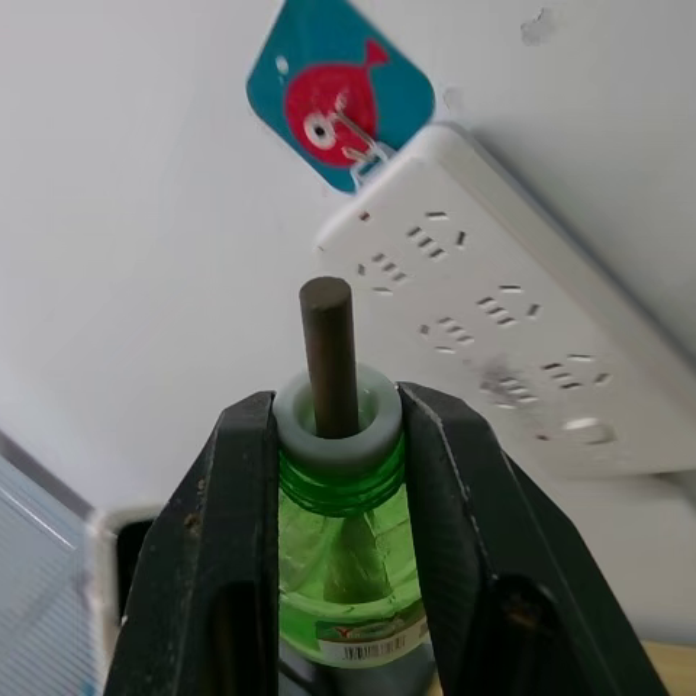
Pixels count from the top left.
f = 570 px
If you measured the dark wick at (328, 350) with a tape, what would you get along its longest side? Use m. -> 0.025m
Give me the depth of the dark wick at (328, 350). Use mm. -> 83mm
